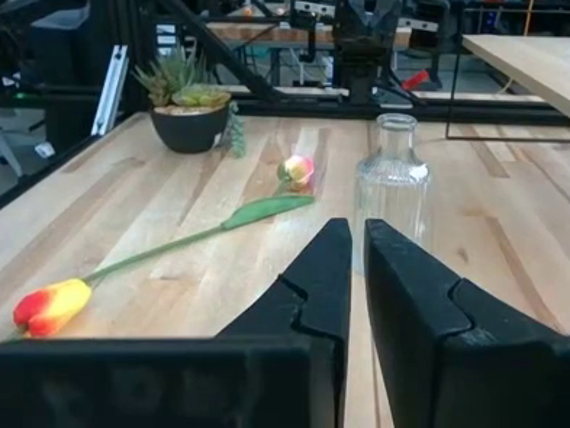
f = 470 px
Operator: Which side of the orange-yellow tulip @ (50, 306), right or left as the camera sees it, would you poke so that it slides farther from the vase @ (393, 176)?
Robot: Right.
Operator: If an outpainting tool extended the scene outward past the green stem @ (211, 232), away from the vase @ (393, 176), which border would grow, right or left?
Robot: Left.
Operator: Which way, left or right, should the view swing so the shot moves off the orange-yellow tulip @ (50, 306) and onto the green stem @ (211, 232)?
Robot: Right.
